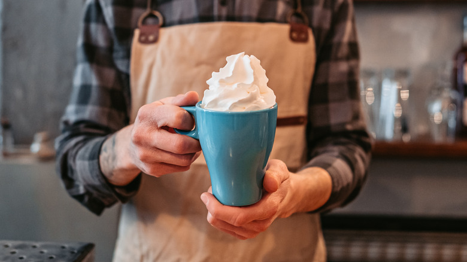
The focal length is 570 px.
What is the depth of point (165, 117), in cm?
65.9
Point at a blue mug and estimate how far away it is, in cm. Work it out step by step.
Pixel: (234, 151)
Opposite edges: (224, 111), (247, 204)
Apparent size = √((247 − 224)² + (204 − 111)²) = 96 px
True size ≈ 10.8 cm
Distance from the camera = focal length × true size / apparent size = 570 × 10.8 / 96 = 64.1 cm
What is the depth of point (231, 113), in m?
0.609
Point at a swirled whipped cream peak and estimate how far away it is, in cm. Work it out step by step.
Pixel: (239, 86)
Opposite edges: (204, 94), (267, 79)
Apparent size = √((267 − 204)² + (94 − 79)²) = 65 px
True size ≈ 7.4 cm
Distance from the camera = focal length × true size / apparent size = 570 × 7.4 / 65 = 64.9 cm
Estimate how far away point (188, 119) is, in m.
0.657
